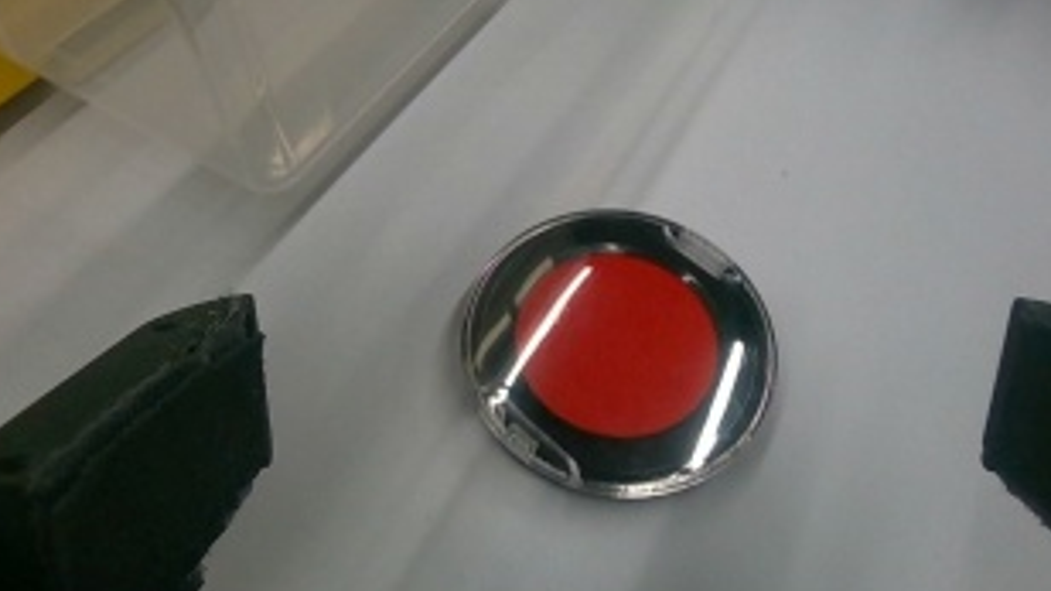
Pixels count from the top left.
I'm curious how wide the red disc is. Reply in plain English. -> Side to side, the width of the red disc is about 4.0 centimeters.
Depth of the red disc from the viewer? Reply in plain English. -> The camera is separated from the red disc by 14.8 centimeters.
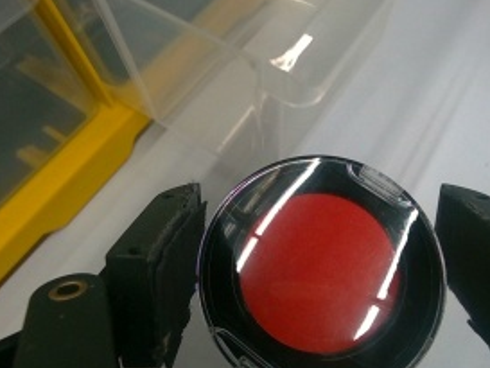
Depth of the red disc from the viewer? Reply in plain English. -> The camera is separated from the red disc by 8.3 centimeters.
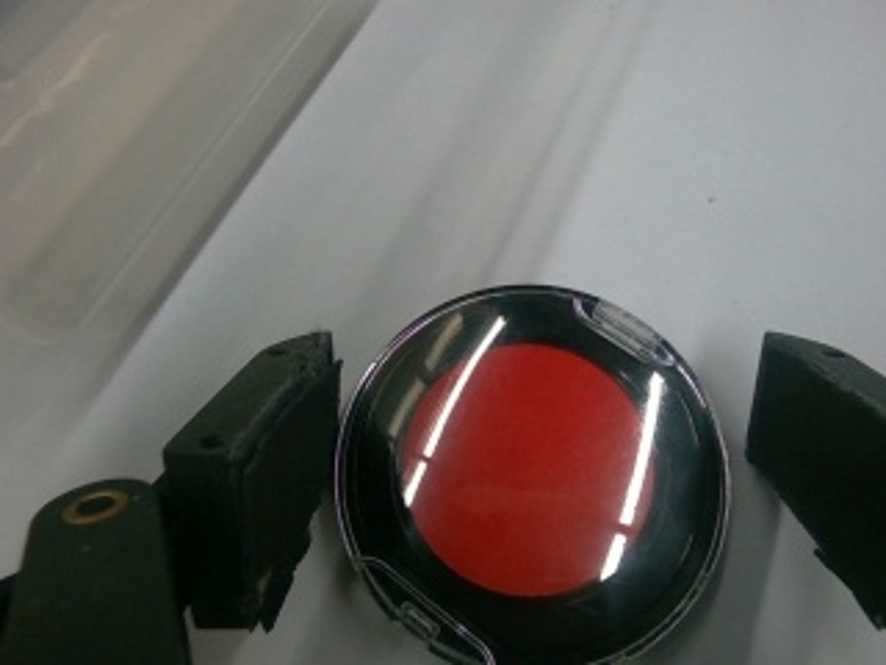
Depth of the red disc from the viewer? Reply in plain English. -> The camera is separated from the red disc by 8.4 centimeters.
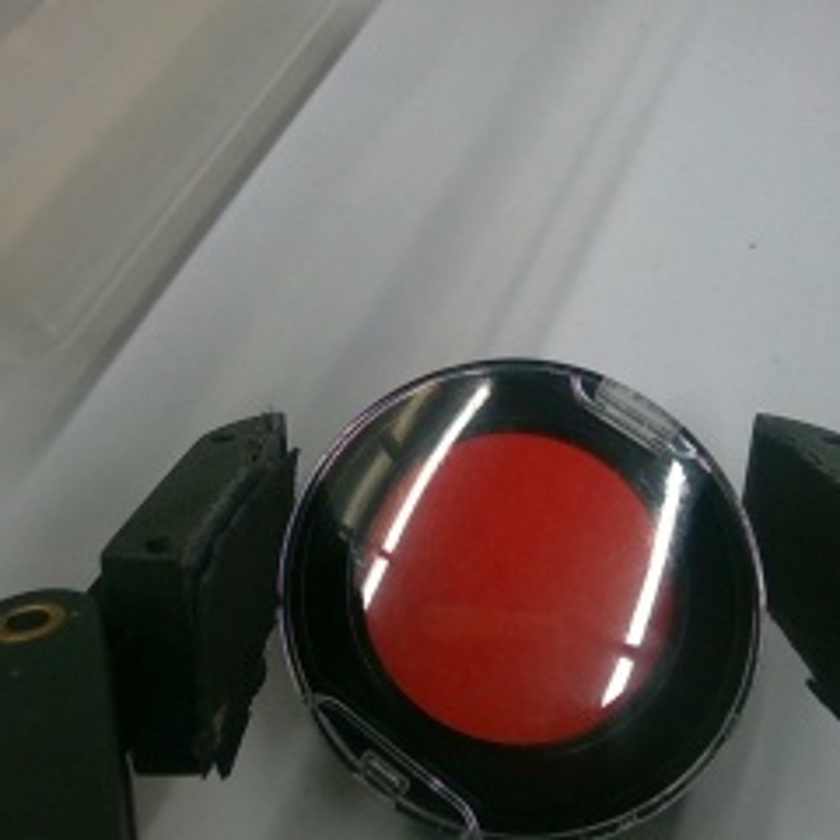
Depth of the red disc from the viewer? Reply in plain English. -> The camera is separated from the red disc by 8.2 centimeters.
